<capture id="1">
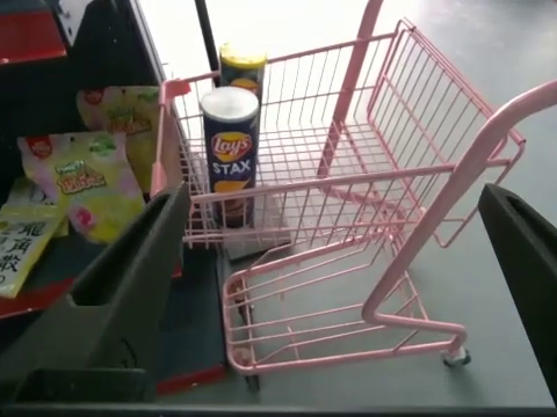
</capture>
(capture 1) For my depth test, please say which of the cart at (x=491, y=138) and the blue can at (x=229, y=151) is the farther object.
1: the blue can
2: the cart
1: the blue can
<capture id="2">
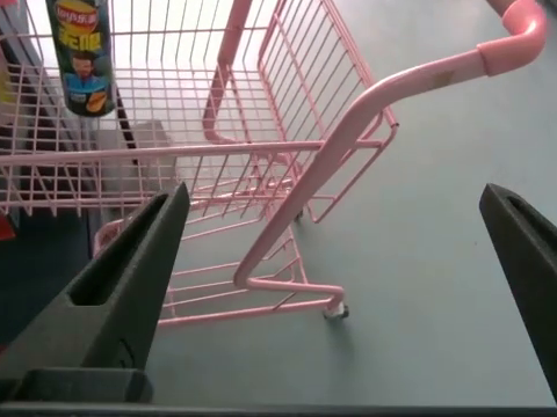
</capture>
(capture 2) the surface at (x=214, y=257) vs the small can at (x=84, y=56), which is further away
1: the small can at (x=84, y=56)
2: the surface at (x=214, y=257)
2: the surface at (x=214, y=257)
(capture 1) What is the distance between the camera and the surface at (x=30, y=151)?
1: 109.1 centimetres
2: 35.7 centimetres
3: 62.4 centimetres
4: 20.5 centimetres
3: 62.4 centimetres
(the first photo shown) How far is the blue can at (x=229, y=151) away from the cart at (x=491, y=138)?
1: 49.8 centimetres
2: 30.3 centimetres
2: 30.3 centimetres
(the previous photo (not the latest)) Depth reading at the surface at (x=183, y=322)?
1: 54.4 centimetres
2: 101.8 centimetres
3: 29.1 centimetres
2: 101.8 centimetres
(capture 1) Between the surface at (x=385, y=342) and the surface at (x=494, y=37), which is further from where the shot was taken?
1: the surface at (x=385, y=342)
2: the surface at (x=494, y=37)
2: the surface at (x=494, y=37)
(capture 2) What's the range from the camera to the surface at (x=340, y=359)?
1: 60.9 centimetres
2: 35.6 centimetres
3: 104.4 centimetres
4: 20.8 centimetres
3: 104.4 centimetres
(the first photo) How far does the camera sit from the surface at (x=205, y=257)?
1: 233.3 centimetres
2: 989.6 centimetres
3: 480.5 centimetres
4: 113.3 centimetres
4: 113.3 centimetres
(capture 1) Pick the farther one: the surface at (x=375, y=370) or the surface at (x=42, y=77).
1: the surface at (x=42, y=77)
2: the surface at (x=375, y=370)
2: the surface at (x=375, y=370)
